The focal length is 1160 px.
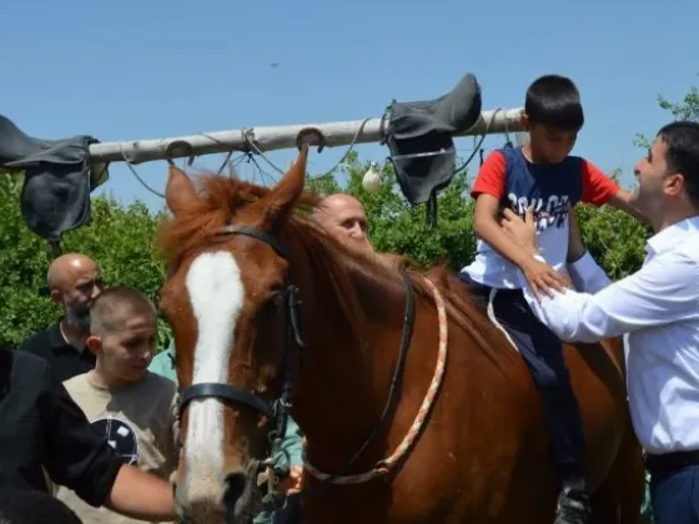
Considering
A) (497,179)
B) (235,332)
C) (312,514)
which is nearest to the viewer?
(235,332)

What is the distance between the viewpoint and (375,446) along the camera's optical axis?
3.90 metres

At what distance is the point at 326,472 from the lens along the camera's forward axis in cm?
394

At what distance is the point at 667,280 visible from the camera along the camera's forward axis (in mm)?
3762

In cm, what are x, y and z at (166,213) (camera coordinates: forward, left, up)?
(385, 61, 16)

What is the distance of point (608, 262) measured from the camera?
11813mm

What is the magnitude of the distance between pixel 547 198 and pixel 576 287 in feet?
2.08

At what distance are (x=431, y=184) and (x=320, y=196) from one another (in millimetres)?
3266

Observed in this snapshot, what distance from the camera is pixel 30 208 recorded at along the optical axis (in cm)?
819

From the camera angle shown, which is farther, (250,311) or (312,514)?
(312,514)

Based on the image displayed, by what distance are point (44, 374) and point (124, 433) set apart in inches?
56.1

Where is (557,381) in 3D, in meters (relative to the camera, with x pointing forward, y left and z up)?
(4.42, -0.80, -0.46)

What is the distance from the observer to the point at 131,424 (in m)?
4.63

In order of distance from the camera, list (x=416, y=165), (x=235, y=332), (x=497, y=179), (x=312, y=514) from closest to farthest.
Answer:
(x=235, y=332), (x=312, y=514), (x=497, y=179), (x=416, y=165)

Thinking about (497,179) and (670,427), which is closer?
(670,427)

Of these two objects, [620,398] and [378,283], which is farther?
[620,398]

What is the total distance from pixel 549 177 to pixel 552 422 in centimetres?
107

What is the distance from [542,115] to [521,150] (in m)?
0.27

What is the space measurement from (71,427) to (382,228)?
29.8 ft

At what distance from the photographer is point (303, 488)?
413 centimetres

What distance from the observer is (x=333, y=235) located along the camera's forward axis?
13.4 feet

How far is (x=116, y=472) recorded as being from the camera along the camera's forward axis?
133 inches

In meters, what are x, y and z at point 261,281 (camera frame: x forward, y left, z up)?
(3.40, 0.26, -0.06)
